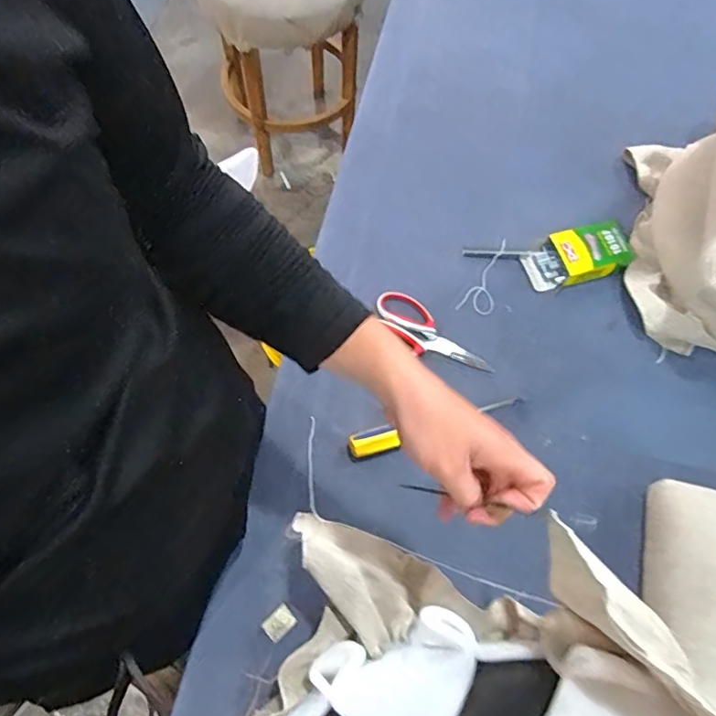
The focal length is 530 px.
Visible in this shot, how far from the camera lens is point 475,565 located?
0.610 metres

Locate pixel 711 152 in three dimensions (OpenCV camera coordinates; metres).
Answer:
(0.545, -0.316, 0.840)

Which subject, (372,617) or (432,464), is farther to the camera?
(372,617)

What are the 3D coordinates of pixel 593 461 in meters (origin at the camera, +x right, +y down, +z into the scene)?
(0.311, 0.138, 0.708)

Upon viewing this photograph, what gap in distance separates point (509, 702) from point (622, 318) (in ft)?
1.779

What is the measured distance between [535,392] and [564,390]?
0.144 ft

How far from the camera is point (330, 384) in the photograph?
0.737 metres

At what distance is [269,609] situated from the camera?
0.623 m

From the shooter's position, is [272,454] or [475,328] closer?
[272,454]

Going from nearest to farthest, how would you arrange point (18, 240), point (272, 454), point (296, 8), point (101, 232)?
point (18, 240), point (101, 232), point (272, 454), point (296, 8)

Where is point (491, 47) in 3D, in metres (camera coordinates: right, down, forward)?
(0.262, -0.609, 1.069)

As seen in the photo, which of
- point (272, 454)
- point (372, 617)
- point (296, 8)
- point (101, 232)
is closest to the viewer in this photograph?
point (101, 232)

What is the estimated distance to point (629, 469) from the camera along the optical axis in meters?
0.706

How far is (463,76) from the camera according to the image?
1037mm

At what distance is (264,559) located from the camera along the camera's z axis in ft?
2.096

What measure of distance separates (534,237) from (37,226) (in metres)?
0.754

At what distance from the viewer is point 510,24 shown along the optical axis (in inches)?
43.28

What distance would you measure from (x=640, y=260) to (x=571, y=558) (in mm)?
547

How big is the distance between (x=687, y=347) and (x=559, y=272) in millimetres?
209

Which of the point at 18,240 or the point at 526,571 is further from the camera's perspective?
the point at 526,571

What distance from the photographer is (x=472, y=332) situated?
0.791 meters

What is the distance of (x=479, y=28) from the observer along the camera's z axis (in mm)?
1099

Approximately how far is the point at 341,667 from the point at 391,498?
8.15 inches
